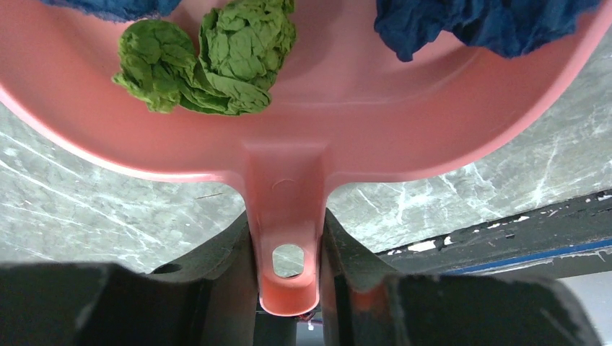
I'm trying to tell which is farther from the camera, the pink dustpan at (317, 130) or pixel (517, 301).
The pink dustpan at (317, 130)
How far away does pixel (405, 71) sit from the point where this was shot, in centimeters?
Approx. 10.5 cm
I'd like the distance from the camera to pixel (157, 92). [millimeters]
Approx. 92 mm
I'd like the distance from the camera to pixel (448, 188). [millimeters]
Approx. 160 mm
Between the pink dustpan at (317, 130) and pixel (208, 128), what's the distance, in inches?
Approx. 1.5 in
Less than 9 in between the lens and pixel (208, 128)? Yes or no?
Yes
